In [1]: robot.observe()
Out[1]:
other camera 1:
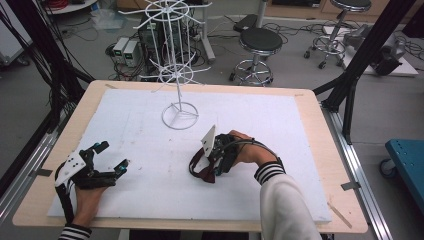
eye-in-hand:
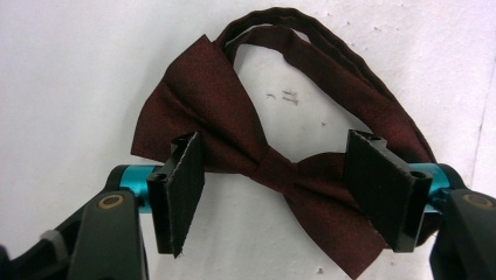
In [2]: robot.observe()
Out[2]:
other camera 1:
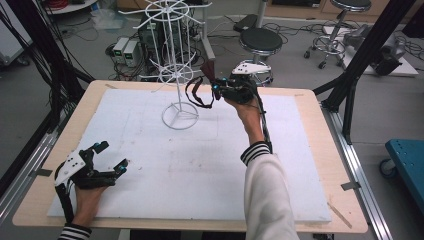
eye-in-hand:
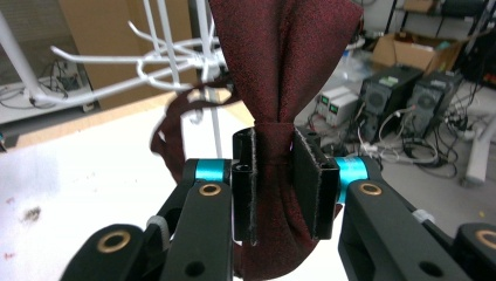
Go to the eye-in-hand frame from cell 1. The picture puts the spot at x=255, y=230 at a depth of 12 cm.
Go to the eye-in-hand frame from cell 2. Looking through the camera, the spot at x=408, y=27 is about 272 cm away.
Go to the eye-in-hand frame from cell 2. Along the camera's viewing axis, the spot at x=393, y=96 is 135 cm out.
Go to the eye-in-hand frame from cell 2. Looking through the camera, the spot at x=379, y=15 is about 291 cm away.
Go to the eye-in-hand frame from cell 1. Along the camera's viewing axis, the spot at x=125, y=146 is 12 cm out.
